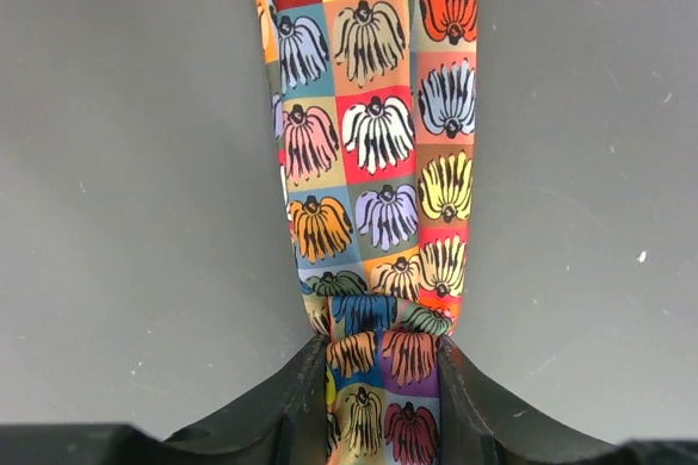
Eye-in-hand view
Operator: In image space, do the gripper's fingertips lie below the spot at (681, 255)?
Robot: Yes
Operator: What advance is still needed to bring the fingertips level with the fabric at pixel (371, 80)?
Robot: ~3.3 cm
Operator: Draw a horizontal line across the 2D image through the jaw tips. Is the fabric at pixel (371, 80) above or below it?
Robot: Above
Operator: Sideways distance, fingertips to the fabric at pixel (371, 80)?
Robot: Left: 0.3 cm
